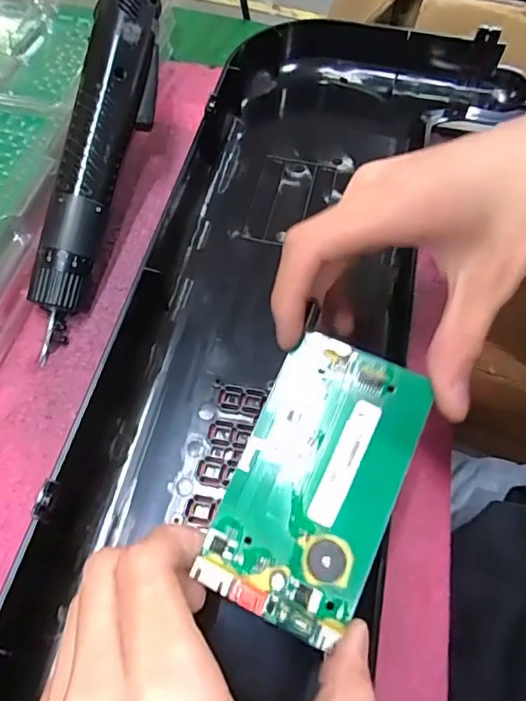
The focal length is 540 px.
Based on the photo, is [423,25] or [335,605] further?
[423,25]

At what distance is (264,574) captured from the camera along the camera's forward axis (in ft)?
0.684

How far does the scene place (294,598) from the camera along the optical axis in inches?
8.07

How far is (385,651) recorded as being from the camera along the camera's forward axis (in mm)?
240

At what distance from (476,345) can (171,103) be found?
296 millimetres

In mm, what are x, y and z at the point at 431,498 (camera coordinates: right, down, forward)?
(81, 71, 272)

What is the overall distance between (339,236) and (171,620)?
13.9 centimetres

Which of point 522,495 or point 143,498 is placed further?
point 522,495

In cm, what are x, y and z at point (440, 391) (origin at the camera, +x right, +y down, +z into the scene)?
(6.9, 1.5, 21.5)

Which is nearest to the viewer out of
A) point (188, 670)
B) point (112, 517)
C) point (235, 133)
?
point (188, 670)

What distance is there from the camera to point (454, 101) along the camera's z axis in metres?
0.388

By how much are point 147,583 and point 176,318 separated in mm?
165

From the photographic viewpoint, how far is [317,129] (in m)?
0.391

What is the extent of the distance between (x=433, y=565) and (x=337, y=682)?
9.3 centimetres

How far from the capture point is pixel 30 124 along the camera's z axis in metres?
0.342

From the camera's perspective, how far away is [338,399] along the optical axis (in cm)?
22.3

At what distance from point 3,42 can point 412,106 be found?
30.9cm

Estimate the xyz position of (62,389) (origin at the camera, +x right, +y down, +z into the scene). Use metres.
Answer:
(-0.109, 0.020, 0.287)

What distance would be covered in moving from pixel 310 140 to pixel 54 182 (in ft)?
0.622

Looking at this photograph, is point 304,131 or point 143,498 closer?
point 143,498

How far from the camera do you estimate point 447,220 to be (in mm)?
204

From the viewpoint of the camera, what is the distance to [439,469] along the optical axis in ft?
0.911

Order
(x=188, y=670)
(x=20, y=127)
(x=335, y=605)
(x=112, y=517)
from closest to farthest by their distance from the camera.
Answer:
1. (x=188, y=670)
2. (x=335, y=605)
3. (x=112, y=517)
4. (x=20, y=127)
